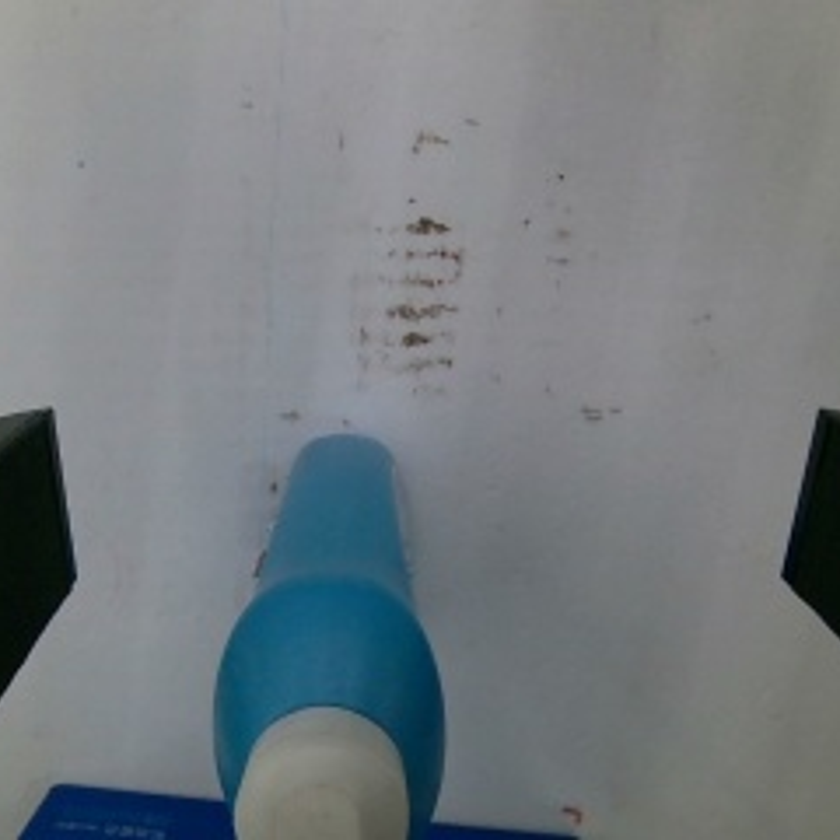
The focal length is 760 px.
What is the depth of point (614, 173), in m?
0.300
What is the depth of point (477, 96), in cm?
29.5
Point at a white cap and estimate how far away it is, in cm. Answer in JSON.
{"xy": [320, 792], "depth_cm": 13.0}
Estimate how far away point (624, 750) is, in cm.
34.7
